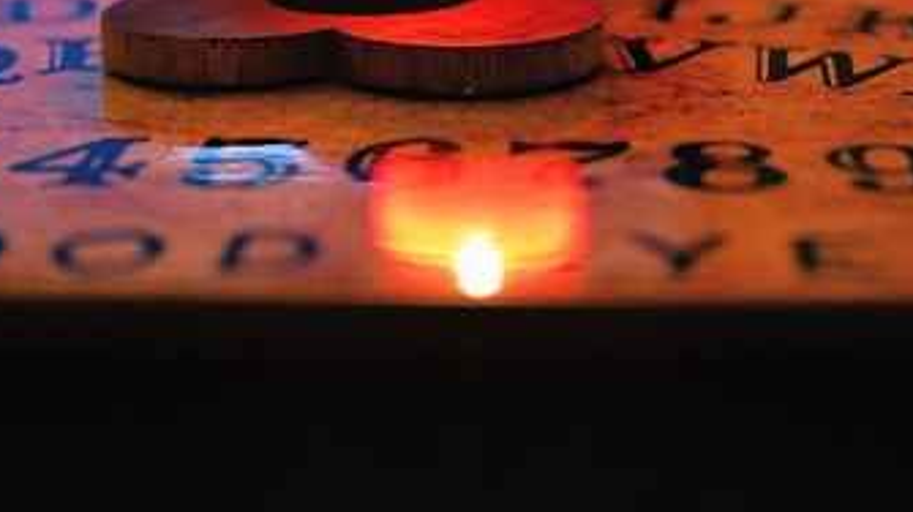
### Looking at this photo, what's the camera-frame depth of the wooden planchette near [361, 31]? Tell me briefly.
Close to 41.7 cm.

